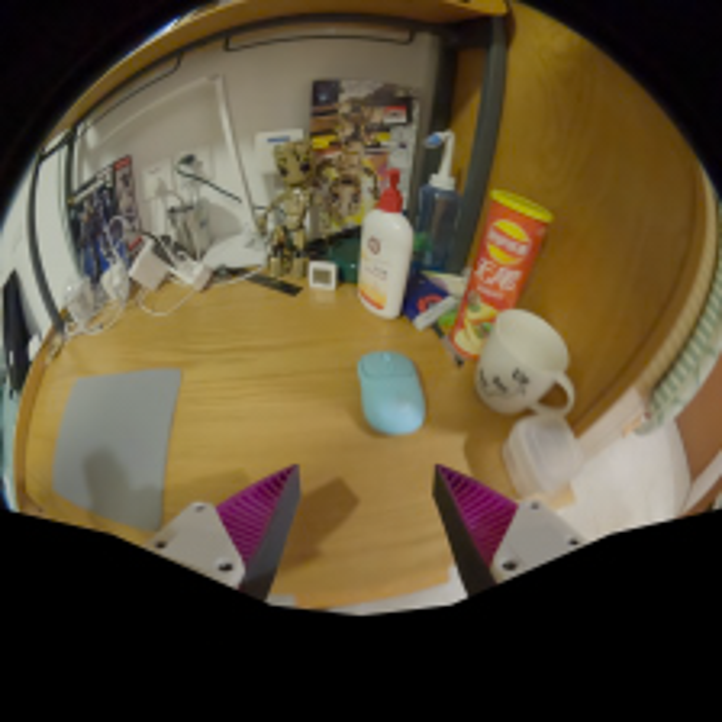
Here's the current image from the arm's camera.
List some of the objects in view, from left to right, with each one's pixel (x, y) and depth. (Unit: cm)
- white power adapter: [149, 269], 39.8 cm
- white power adapter: [191, 272], 40.2 cm
- Groot figurine: [294, 159], 35.2 cm
- small white digital clock: [323, 275], 42.5 cm
- white bottle: [385, 265], 33.6 cm
- blue computer mouse: [391, 391], 28.3 cm
- clear plastic container: [436, 217], 39.9 cm
- red chip canister: [514, 233], 22.6 cm
- white mug: [523, 356], 30.1 cm
- clear plastic container: [543, 456], 22.2 cm

